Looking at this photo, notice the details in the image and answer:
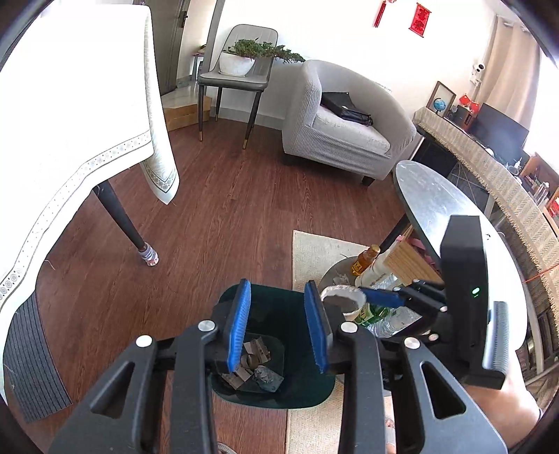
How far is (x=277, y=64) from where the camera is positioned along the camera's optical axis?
1.192m

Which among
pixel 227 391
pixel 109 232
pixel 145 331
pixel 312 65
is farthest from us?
pixel 312 65

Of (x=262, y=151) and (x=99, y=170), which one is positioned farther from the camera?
(x=262, y=151)

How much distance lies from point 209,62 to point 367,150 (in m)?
1.322

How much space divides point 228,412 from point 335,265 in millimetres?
551

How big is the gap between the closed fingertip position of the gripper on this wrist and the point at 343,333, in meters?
0.063

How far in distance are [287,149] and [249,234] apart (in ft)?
1.912

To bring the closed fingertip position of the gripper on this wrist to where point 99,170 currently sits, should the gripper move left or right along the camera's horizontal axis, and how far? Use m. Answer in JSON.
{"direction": "left", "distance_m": 0.276}

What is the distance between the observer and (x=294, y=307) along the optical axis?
0.442m

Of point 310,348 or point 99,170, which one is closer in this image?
point 99,170

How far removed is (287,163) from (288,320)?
39.45 inches

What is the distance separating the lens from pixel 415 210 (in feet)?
0.847

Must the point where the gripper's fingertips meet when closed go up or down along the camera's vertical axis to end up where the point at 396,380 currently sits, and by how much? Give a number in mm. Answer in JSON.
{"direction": "down", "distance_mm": 19}

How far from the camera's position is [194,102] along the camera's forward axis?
1372 millimetres

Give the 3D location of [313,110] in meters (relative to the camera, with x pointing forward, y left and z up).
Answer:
(0.927, -0.175, 0.594)

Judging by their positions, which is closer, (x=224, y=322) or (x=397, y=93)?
(x=224, y=322)

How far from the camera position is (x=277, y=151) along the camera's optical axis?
135.1 cm

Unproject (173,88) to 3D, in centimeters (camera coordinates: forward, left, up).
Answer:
(197.0, 127.5, 175.6)

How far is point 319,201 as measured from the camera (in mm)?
1095

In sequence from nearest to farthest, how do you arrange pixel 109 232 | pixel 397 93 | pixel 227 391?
pixel 227 391 < pixel 109 232 < pixel 397 93

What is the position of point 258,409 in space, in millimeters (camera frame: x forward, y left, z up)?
(436, 53, -485)

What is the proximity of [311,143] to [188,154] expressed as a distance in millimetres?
691

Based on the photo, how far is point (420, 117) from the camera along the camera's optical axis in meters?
1.330

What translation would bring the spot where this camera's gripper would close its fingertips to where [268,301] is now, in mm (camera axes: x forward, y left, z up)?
(303, 19, -112)

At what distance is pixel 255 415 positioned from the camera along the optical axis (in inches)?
16.61

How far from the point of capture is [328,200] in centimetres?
112.0

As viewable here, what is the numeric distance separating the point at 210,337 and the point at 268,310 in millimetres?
420
